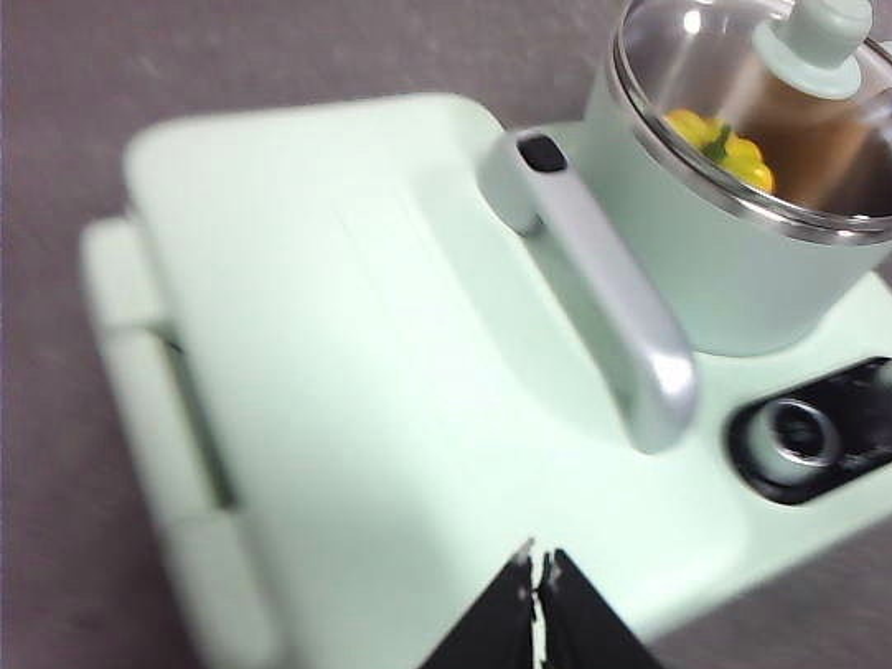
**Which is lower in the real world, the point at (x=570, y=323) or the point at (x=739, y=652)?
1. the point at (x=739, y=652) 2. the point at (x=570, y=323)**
1

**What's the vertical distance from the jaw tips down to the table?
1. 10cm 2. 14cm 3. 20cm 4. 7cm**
3

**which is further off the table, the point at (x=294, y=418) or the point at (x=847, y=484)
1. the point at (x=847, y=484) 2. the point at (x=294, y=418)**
2

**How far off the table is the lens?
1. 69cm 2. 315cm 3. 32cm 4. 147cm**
3

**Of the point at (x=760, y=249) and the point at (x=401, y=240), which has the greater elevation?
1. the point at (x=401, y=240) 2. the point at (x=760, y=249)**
2

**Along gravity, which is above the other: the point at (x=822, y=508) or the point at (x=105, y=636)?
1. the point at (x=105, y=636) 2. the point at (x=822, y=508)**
2

